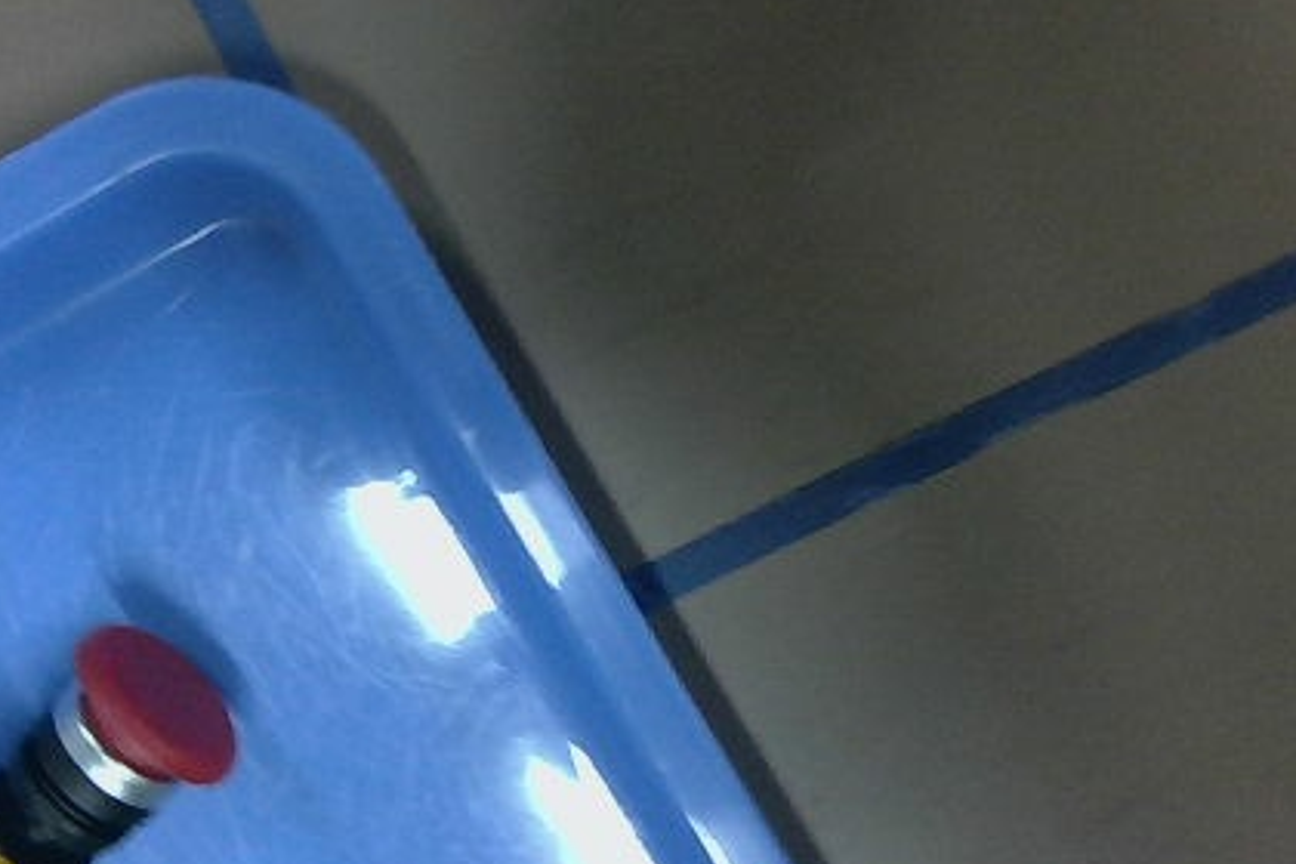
Q1. If I'm looking through this camera, how far away is the red cap (centimeters)?
A1. 27.5 cm.

Q2. Ignore everything else; how wide is the red cap (centimeters)?
A2. 3.8 cm.

